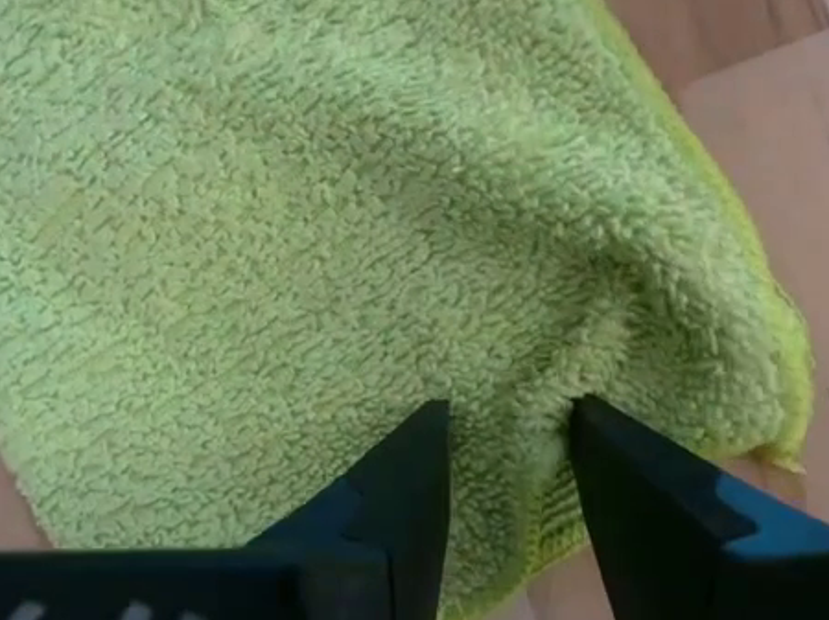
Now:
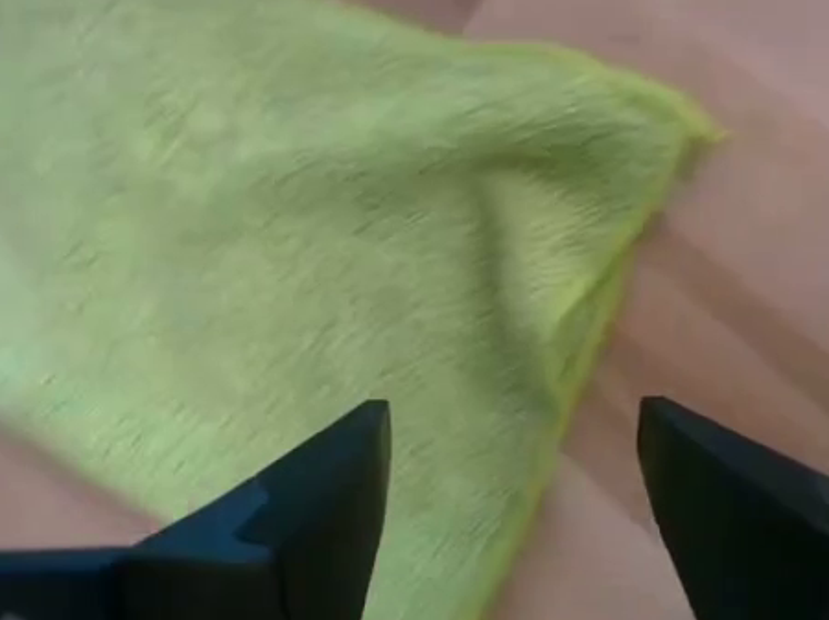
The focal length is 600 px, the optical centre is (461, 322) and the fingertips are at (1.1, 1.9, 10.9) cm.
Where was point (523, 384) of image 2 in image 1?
[509, 503]
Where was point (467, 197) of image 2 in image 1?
[569, 282]
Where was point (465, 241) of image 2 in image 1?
[528, 326]
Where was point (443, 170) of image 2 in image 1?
[562, 242]
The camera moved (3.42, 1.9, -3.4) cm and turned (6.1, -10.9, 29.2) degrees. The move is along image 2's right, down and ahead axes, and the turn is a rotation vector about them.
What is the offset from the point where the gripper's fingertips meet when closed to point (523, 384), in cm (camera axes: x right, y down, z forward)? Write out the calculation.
In image 1: (509, 503)
Lens distortion: small
Corrected for the turn = (509, 503) rotated by (-6.1, 10.9, -29.2) degrees = (734, 502)
Parallax in x = 734 - 523 = 211 px
Pixels from centre = 734 - 461 = 273 px
Depth = (focal length * move right - pixels from centre * move ahead) / parallax = (600 * 3.42 - 273 * (-3.4)) / 211 = (2052 - (-928.2)) / 211 = 2980.2 / 211 = 14.1 cm
Right of the camera = (x - centre x) * depth / focal length = (523 - 461) * 14.1 / 600 = 1.5 cm
Down from the camera = (y - centre y) * depth / focal length = (384 - 322) * 14.1 / 600 = 1.5 cm
From the fingertips = (right, down, depth) - fingertips = (1.5, 1.5, 14.1) - (1.1, 1.9, 10.9) = (0.4, -0.4, 3.2) cm
Would closing now pinch that exact spot? no
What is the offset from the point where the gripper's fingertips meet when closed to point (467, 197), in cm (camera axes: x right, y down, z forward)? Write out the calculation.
In image 1: (569, 282)
Lens distortion: small
Corrected for the turn = (569, 282) rotated by (-6.1, 10.9, -29.2) degrees = (667, 264)
Parallax in x = 667 - 467 = 200 px
Pixels from centre = 667 - 461 = 206 px
Depth = (focal length * move right - pixels from centre * move ahead) / parallax = (600 * 3.42 - 206 * (-3.4)) / 200 = (2052 - (-700.4)) / 200 = 2752.4 / 200 = 13.8 cm
Right of the camera = (x - centre x) * depth / focal length = (467 - 461) * 13.8 / 600 = 0.1 cm
Down from the camera = (y - centre y) * depth / focal length = (197 - 322) * 13.8 / 600 = -2.9 cm
From the fingertips = (right, down, depth) - fingertips = (0.1, -2.9, 13.8) - (1.1, 1.9, 10.9) = (-1.0, -4.8, 2.9) cm
Would closing now pinch that exact spot? no
